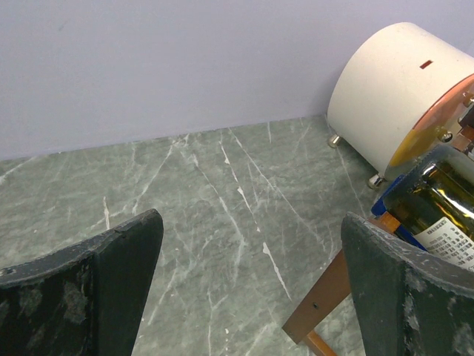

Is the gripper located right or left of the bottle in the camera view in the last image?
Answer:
left
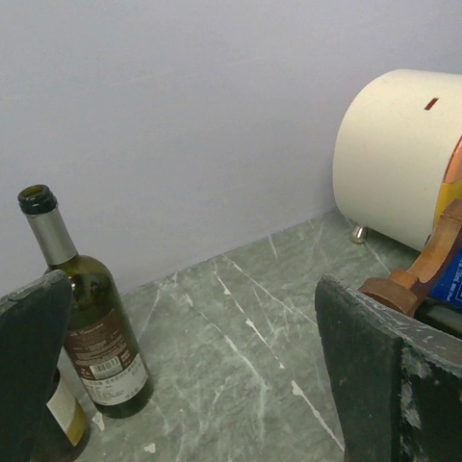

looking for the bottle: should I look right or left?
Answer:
left
